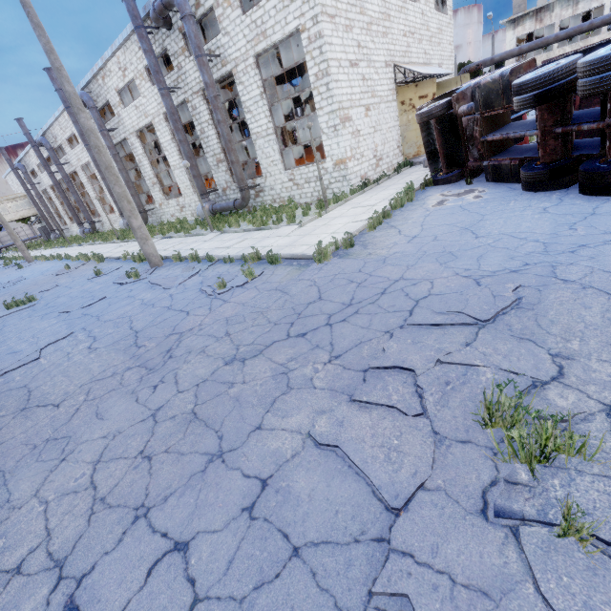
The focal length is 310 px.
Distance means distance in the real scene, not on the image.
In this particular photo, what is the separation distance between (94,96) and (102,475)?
30.7 meters

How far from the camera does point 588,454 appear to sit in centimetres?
221

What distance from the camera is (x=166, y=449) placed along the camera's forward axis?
334cm

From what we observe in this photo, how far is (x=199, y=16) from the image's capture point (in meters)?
15.0

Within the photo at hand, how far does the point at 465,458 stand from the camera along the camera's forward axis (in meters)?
2.43

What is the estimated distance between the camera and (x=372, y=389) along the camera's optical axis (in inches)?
130

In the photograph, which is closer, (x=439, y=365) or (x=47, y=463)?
(x=439, y=365)

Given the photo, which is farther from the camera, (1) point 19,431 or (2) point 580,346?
(1) point 19,431

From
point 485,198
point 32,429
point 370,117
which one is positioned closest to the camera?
point 32,429

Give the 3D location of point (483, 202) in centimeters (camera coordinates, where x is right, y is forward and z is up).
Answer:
(487, 835, 281)

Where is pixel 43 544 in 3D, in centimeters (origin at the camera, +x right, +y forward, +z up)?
(-232, 271, -212)

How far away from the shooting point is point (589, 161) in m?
6.91

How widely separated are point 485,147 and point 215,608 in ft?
40.0

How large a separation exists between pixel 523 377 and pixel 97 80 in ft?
103

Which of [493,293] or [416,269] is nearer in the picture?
[493,293]

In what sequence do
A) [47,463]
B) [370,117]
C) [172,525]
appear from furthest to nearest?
[370,117] → [47,463] → [172,525]

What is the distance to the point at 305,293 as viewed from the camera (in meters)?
6.05

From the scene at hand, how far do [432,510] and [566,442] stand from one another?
3.36ft

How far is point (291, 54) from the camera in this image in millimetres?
29172

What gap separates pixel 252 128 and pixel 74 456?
56.2ft

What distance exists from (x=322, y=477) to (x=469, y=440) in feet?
4.17

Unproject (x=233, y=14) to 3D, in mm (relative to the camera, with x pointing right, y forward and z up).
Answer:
(-3298, 13977, 13300)

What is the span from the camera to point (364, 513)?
89.4 inches
